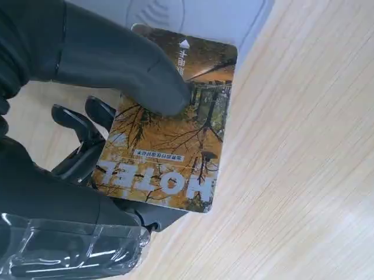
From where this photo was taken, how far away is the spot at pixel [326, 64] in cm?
around 16.3 cm
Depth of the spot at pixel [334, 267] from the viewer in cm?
around 26.0 cm
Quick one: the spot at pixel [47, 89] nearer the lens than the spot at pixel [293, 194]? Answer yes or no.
yes
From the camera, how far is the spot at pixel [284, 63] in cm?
around 15.9 cm
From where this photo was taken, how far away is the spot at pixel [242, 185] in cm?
around 19.7 cm
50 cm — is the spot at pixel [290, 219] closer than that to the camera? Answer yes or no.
yes
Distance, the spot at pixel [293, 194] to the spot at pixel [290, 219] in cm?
around 2.8 cm
